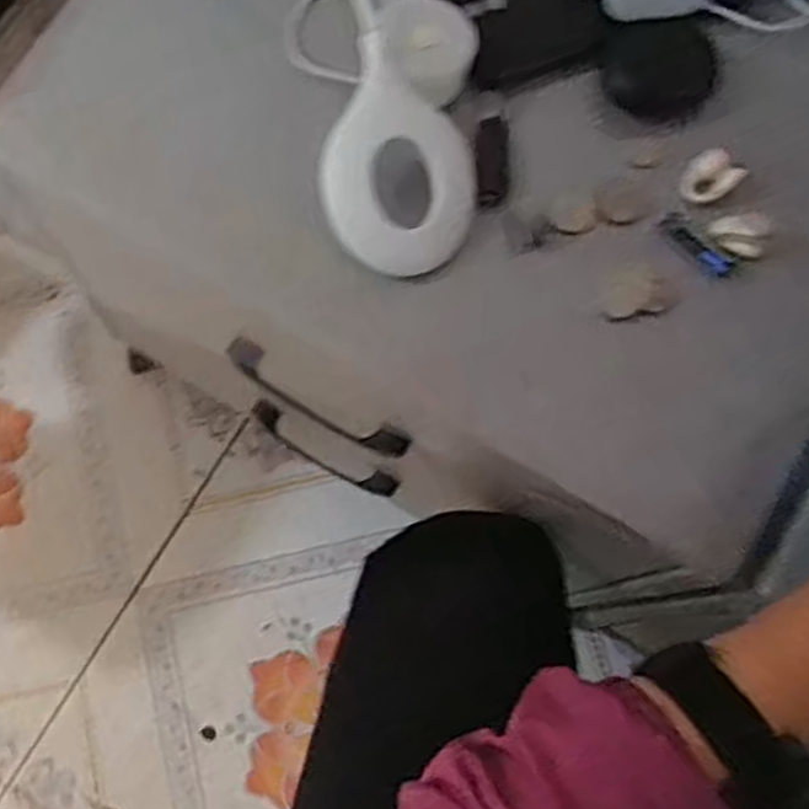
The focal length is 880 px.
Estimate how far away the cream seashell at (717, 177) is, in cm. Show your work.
Endpoints: (730, 155), (687, 203)
True size ≈ 3.4 cm
Size in pixels = √((730 − 687)² + (203 − 155)²) = 64 px
Depth = focal length × true size ÷ size in pixels = 880 × 3.4 ÷ 64 = 46.8 cm
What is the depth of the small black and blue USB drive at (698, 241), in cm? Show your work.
Endpoints: (662, 217), (731, 275)
True size ≈ 4.7 cm
Size in pixels = √((731 − 662)² + (275 − 217)²) = 90 px
Depth = focal length × true size ÷ size in pixels = 880 × 4.7 ÷ 90 = 46.0 cm
